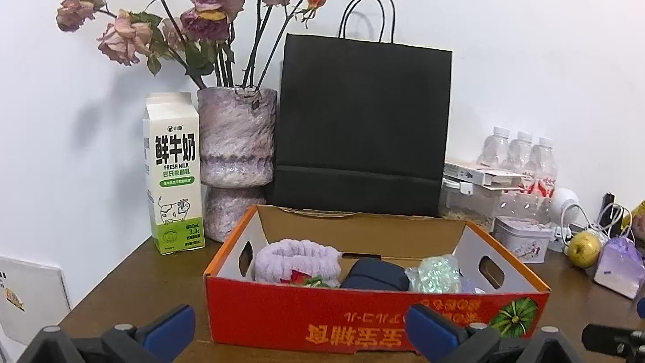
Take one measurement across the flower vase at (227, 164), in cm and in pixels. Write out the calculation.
Real size ≈ 10.8 cm
Edge pixels: (200, 164), (272, 164)
Apparent size = 272 − 200 = 72 px
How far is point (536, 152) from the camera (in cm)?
54.6
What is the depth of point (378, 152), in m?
0.468
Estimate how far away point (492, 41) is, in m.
0.496
